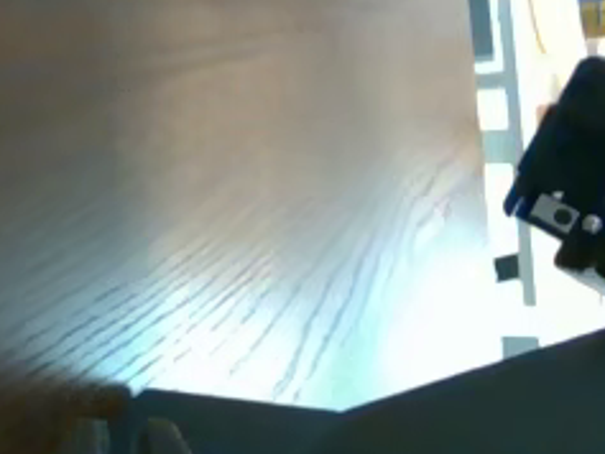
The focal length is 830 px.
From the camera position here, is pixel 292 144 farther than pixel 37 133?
Yes

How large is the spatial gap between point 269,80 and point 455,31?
422 millimetres

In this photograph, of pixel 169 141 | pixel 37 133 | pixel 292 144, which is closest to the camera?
pixel 37 133

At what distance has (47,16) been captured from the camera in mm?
275

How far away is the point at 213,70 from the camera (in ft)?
1.27

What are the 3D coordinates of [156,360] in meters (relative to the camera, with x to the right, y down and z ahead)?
(-0.060, 0.055, 0.342)

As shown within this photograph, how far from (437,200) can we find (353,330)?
0.22 meters

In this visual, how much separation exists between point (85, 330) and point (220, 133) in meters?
0.13

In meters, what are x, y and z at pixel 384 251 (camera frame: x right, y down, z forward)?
(0.053, 0.016, 0.613)

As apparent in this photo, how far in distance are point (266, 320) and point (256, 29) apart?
15.0cm

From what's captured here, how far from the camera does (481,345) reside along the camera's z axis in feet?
2.88

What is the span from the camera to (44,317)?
0.905 ft

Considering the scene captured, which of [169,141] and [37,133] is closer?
[37,133]

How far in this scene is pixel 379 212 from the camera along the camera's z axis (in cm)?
60.3

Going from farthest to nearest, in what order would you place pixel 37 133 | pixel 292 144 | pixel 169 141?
pixel 292 144, pixel 169 141, pixel 37 133

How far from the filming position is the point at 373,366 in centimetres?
59.2

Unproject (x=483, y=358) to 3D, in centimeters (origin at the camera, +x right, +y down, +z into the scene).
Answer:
(17.0, 12.8, 88.7)

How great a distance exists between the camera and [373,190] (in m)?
0.60

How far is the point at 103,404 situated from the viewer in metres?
0.31

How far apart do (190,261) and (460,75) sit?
1.726ft

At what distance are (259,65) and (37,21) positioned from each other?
6.91 inches

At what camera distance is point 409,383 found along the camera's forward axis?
66.4 cm
